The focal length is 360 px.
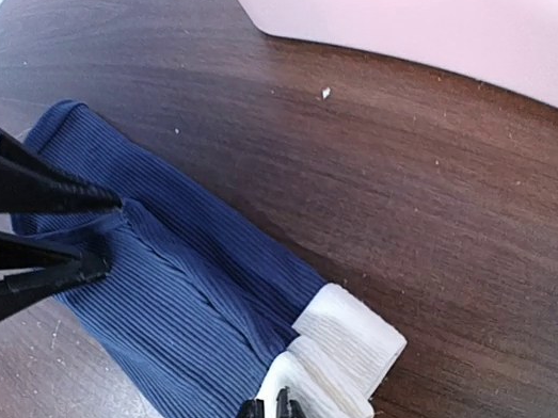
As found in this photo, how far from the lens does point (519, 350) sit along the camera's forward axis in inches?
4.27

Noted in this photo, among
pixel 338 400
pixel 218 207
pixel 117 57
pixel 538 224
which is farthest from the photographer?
pixel 117 57

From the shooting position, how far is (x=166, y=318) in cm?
13.8

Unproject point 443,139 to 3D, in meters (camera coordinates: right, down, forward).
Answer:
(0.069, -0.030, 0.141)

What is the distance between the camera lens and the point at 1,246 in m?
0.137

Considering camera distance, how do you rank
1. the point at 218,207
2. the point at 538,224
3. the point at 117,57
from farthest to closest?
the point at 117,57
the point at 218,207
the point at 538,224

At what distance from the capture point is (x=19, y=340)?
0.592 ft

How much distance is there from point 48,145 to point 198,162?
0.121m

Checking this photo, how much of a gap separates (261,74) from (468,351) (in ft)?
0.518

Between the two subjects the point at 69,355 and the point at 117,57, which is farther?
the point at 117,57

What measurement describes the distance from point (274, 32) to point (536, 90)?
0.421 ft

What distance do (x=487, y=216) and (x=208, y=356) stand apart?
121 mm

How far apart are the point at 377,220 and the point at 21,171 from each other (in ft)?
0.437

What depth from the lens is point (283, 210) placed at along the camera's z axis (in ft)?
0.501

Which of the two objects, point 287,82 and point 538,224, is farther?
point 287,82

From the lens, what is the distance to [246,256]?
0.143 meters

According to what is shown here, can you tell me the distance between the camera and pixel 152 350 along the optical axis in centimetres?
13.8

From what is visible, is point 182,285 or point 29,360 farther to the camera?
point 29,360

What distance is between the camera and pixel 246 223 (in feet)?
0.502

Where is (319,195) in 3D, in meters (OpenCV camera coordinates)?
(0.017, -0.006, 0.150)

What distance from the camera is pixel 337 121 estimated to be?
6.19 inches

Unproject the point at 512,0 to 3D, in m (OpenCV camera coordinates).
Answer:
(0.076, -0.068, 0.088)

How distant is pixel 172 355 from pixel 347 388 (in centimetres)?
7.4
